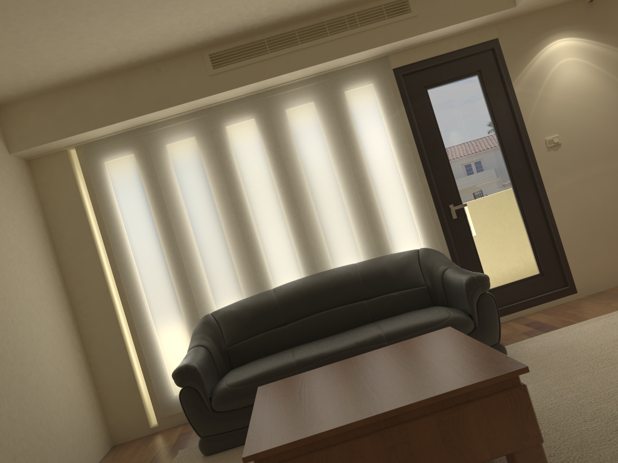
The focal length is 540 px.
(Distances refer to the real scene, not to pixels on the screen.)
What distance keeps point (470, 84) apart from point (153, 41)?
278 cm

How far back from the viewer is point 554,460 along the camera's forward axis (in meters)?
2.30

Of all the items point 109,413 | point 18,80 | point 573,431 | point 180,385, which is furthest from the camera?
point 109,413

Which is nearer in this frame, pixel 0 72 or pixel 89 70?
pixel 0 72

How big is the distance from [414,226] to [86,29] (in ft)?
9.85

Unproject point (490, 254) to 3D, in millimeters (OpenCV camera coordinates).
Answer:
(1646, 205, 4858)

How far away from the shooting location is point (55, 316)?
4320 mm

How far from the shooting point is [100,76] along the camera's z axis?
14.4 ft

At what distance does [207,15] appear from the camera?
3915mm

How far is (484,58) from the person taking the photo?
16.0ft

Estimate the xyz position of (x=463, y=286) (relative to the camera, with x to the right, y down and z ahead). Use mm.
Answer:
(1085, 384, 3767)

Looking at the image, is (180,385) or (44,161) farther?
(44,161)

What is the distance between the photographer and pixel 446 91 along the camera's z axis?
488 cm

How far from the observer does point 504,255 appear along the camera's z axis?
16.0ft

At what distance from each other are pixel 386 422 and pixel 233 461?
1659 millimetres

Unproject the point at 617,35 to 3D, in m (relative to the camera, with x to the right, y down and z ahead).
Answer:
(2.82, -1.79, 4.89)

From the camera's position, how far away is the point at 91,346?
15.3ft

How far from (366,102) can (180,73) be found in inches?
63.9

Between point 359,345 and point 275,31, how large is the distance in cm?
266

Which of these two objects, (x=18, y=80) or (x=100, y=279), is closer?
(x=18, y=80)

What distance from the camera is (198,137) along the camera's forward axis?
186 inches

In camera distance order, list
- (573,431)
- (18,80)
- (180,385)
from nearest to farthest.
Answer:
(573,431)
(180,385)
(18,80)

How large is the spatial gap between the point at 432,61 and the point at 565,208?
1787 millimetres
